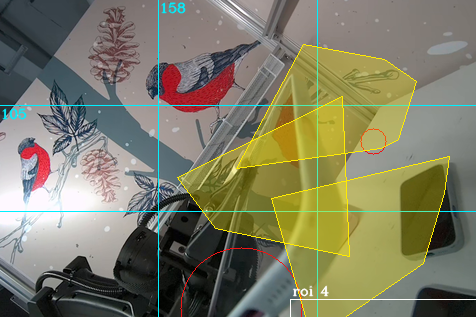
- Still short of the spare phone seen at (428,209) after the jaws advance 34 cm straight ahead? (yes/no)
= No.
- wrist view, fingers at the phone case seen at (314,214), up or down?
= up
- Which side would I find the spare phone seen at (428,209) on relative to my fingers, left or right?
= right
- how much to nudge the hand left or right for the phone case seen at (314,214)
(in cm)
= right: 2.1
